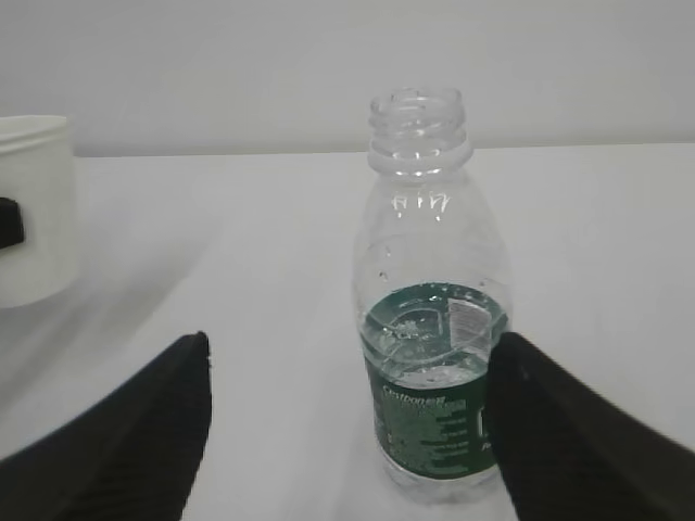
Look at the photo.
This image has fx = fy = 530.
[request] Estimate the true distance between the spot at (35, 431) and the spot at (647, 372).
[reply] Somewhere around 324 millimetres.
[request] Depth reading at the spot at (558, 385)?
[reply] Its depth is about 90 millimetres.
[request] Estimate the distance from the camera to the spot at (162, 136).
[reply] It's 576 millimetres away.
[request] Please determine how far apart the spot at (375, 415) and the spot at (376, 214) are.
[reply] I'd say 228 millimetres.
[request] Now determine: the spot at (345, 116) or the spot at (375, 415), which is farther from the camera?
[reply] That's the spot at (345, 116).
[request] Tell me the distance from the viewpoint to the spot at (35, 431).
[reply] It's roughly 292 millimetres from the lens.
